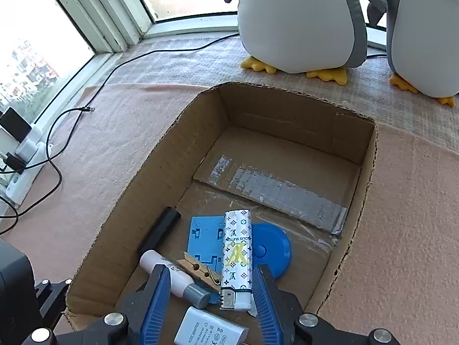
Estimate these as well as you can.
- For a robot that picked up the blue plate at column 203, row 239, which way would it carry it to reach the blue disc at column 272, row 249, left or right in the frame?
- right
- If the robot picked up the cardboard box at column 143, row 183, which horizontal direction would it need to carry it to reach the patterned lighter at column 237, row 257?
- right
- The blue disc at column 272, row 249 won't move. To reach it, does the cardboard box at column 143, row 183 go up or down in the image?
- down
- Does the patterned lighter at column 237, row 257 need to move down or up in the image so that it reaches the white adapter at column 209, row 337?
- down
- Does the blue plate at column 203, row 239 need to move down or up in the image so that it reaches the white adapter at column 209, row 337?
- down
